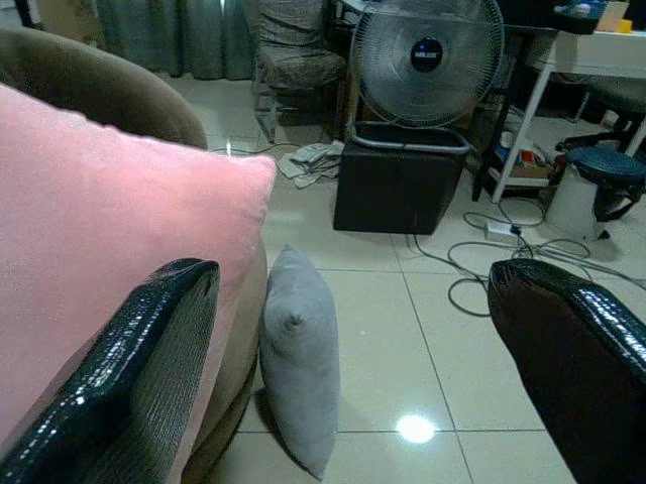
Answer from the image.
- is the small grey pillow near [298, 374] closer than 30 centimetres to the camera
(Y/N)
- N
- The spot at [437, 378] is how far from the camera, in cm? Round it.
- About 101 centimetres
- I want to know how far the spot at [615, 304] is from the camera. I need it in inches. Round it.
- About 3 inches
